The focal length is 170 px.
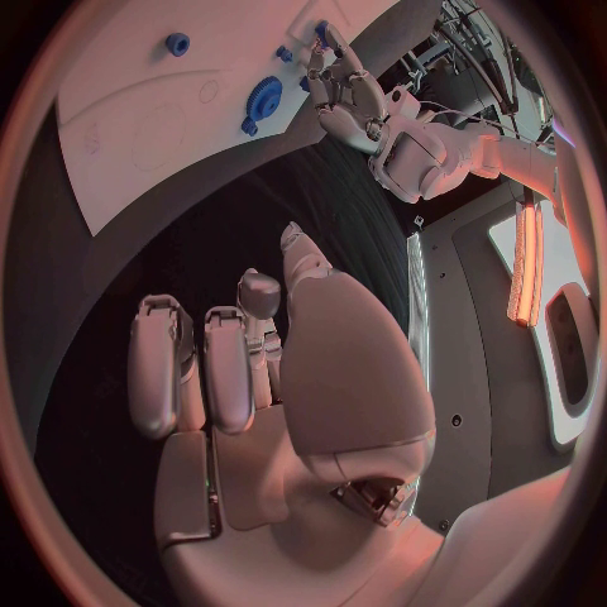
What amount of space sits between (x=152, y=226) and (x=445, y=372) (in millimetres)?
2014

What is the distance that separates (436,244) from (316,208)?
96.70 inches

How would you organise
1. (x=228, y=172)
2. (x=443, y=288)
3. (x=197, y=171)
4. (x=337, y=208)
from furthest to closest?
1. (x=443, y=288)
2. (x=337, y=208)
3. (x=228, y=172)
4. (x=197, y=171)

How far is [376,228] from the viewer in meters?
1.769

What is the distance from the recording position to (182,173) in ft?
0.600

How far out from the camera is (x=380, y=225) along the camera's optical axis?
1887 mm

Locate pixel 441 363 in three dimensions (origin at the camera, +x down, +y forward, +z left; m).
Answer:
(0.481, 1.292, -1.410)

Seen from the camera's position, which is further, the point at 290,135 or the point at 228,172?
the point at 290,135

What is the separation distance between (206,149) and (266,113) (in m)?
0.096

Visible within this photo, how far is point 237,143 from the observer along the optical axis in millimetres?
227

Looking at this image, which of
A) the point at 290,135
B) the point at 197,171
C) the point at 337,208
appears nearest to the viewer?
the point at 197,171

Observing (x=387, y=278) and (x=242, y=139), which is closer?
(x=242, y=139)

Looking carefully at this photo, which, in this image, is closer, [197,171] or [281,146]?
[197,171]

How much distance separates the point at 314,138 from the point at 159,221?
0.622 m

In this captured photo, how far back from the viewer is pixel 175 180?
0.178 metres

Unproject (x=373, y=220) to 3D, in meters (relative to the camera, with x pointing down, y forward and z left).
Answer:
(-0.753, 1.754, -0.851)

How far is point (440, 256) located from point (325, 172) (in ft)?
6.861

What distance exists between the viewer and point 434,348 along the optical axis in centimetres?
145.3

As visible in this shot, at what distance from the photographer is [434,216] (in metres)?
2.499

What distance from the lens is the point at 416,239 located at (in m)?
2.703

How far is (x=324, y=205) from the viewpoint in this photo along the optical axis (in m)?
1.120

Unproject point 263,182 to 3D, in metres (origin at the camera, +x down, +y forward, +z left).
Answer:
(-0.481, 0.762, 0.177)

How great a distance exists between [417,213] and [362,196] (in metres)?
1.828
